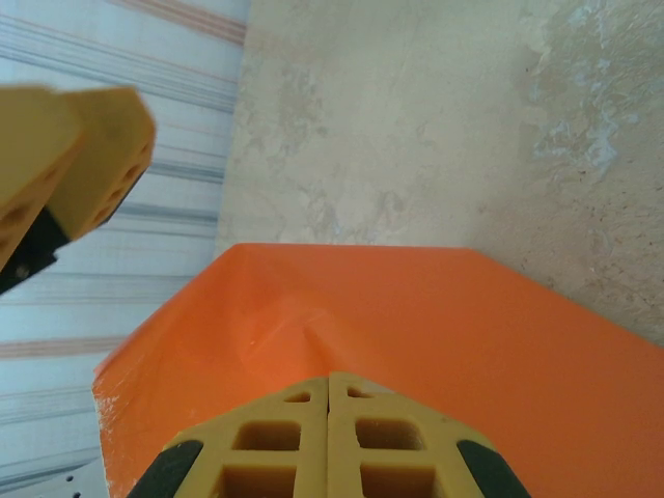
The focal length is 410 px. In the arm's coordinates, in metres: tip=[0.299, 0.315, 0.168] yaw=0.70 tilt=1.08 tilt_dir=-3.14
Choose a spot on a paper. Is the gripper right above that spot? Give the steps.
Paper: at (436, 323)
Where the gripper would land: (430, 378)
Error right in the picture: about -0.017 m
Error up in the picture: about 0.013 m
Picture right, in the arm's axes = (cos(yaw), sin(yaw)) = (cos(0.70), sin(0.70)) = (0.765, 0.644)
Picture up, in the arm's axes = (-sin(yaw), cos(yaw)) = (-0.644, 0.765)
Move = error right * picture right + error up * picture up = -0.017 * (0.765, 0.644) + 0.013 * (-0.644, 0.765) = (-0.021, -0.001) m
Goal = tip + move = (0.299, 0.315) + (-0.021, -0.001) = (0.278, 0.314) m
Length of the move = sqrt((-0.021)^2 + (-0.001)^2) = 0.021 m
Lined up (within 0.02 m)? 0.021 >= 0.02, so no
